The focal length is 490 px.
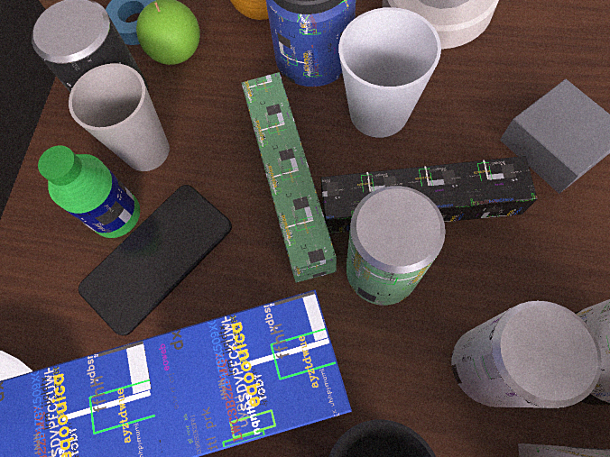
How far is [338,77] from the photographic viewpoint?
1.727 ft

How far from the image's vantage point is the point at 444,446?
40.6 centimetres

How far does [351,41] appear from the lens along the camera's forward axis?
447 mm

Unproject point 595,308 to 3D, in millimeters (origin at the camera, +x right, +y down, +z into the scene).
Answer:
(212, 59, 366)

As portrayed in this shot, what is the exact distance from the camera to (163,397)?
0.719 feet

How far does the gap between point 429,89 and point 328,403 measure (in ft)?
1.31

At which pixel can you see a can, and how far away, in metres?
[529, 358], 0.310 metres

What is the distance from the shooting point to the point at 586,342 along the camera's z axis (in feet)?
1.02

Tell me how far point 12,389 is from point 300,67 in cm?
38.8

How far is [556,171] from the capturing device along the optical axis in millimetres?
458

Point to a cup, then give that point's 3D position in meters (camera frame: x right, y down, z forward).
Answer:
[111, 105], at (-0.190, -0.120, 0.472)

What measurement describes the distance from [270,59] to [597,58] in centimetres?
34.8

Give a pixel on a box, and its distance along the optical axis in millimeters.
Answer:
[163,399], 219 millimeters

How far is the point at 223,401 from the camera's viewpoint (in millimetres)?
217

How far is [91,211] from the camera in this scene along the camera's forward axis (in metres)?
0.42

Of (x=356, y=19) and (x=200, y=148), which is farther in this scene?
(x=200, y=148)

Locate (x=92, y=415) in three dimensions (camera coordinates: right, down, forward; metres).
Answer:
(-0.096, 0.085, 0.218)

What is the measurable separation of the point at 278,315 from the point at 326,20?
1.019ft

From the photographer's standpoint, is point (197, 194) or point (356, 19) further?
point (197, 194)
